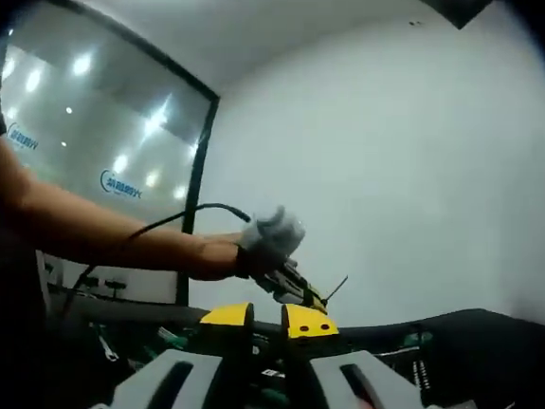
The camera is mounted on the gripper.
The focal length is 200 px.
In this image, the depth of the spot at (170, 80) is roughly 110.3 centimeters.
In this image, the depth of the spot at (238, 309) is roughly 9.1 centimeters.
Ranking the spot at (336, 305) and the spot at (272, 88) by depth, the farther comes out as the spot at (272, 88).
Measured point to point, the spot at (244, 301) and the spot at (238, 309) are 73.6 centimeters apart.
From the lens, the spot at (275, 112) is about 100.2 centimeters away.
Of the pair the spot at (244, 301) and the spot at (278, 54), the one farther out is the spot at (278, 54).
